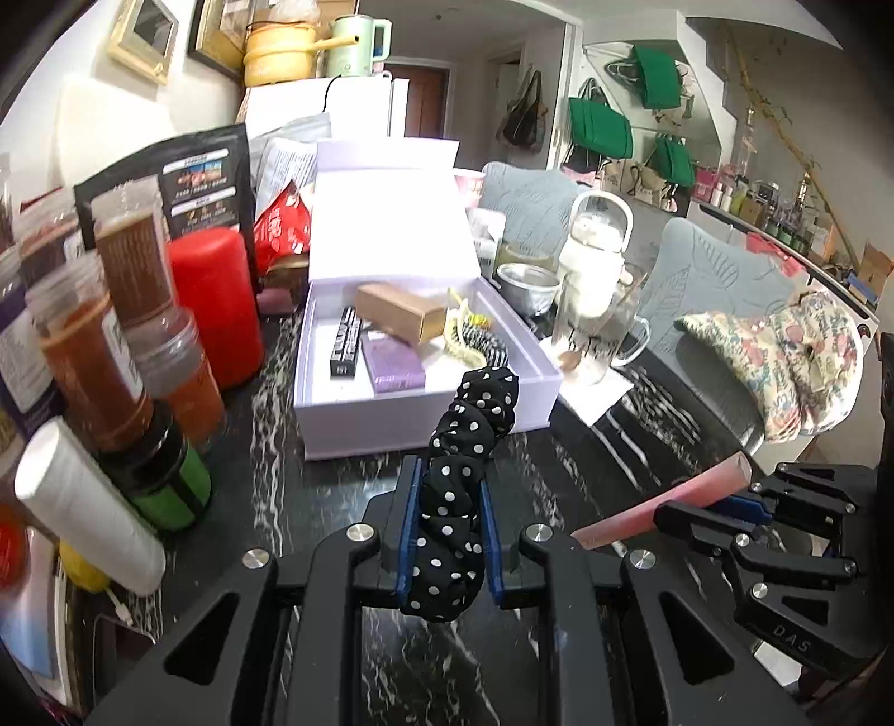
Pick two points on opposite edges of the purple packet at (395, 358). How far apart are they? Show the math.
Real span ≈ 5.5 cm
Edges: (366, 363), (420, 355)
Span in pixels = √((420 − 366)² + (363 − 355)²) = 55 px
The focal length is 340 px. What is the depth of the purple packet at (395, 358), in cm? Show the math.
Distance = focal length × real span ÷ span in pixels = 340 × 5.5 ÷ 55 = 34.0 cm
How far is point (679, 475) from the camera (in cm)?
27.0
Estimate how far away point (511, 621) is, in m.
0.173
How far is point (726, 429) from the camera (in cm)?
32.6
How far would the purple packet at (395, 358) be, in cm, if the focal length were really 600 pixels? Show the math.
Distance = focal length × real span ÷ span in pixels = 600 × 5.5 ÷ 55 = 60.0 cm
